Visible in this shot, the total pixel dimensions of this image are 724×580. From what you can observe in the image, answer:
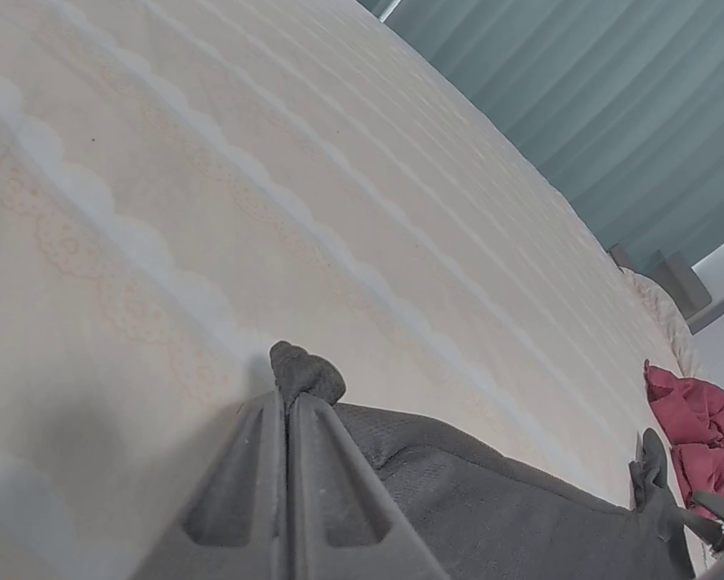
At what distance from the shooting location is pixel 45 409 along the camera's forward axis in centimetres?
7.0

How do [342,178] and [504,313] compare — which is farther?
[504,313]

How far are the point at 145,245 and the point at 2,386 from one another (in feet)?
0.210

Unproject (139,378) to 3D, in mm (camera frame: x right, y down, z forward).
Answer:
(-60, 27, 92)

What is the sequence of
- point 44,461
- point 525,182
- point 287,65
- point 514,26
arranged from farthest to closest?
1. point 514,26
2. point 525,182
3. point 287,65
4. point 44,461

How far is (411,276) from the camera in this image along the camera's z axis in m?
0.222

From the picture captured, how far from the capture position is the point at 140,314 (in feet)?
0.329

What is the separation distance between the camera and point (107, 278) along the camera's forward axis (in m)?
0.097

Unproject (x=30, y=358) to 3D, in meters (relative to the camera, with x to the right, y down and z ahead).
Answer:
(-0.081, 0.022, 0.072)

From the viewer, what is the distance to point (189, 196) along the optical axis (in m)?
0.135

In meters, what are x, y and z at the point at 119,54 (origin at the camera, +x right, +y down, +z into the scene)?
(-0.126, -0.122, 0.143)

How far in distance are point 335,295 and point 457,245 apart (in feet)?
0.528

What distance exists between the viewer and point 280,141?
20.3cm

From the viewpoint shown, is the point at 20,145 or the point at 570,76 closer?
the point at 20,145

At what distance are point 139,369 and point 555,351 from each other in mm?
335

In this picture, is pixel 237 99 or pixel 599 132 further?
pixel 599 132

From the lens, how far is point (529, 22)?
3.563 ft

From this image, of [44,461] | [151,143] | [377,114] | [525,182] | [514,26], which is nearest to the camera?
[44,461]

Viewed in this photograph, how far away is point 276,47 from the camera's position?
284 mm

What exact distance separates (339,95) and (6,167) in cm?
29.0

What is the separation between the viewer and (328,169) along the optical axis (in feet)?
0.733

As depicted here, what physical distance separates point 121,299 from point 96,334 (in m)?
0.014

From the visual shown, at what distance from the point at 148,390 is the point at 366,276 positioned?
0.397 ft
